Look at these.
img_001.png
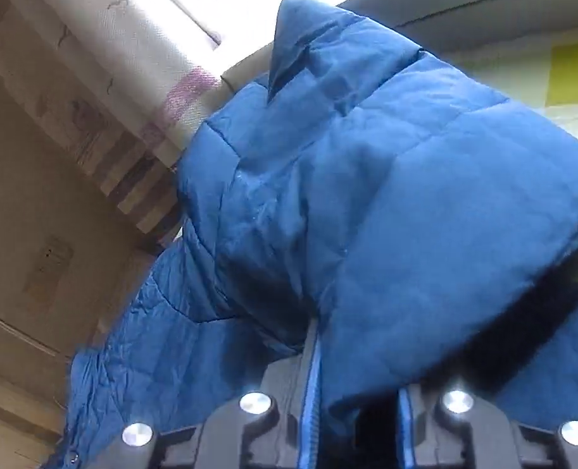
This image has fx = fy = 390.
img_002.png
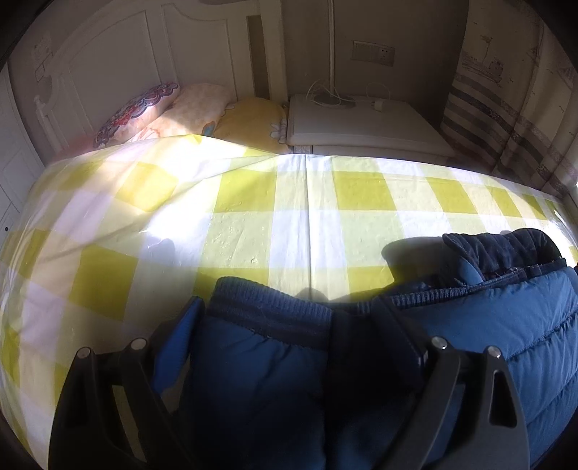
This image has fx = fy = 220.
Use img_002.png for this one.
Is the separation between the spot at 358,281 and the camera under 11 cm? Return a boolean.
false
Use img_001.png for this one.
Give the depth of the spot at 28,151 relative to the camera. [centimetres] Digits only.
87.3
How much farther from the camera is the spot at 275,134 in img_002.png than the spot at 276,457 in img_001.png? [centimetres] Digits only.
51.8
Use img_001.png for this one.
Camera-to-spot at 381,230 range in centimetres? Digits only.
9.3
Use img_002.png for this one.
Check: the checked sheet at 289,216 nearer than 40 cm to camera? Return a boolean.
true
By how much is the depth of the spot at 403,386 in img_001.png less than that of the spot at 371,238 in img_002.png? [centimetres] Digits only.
9.5
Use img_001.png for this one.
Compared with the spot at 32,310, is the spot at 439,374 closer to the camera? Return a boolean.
true
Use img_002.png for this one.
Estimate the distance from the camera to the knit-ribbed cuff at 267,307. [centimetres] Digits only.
11.0
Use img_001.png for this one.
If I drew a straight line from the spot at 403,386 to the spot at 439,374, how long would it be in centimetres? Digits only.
0.9
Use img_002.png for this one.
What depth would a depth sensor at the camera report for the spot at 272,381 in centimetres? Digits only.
9.3
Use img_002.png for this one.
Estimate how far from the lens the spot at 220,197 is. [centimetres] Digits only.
20.8
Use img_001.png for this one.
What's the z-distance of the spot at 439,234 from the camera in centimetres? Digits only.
8.5
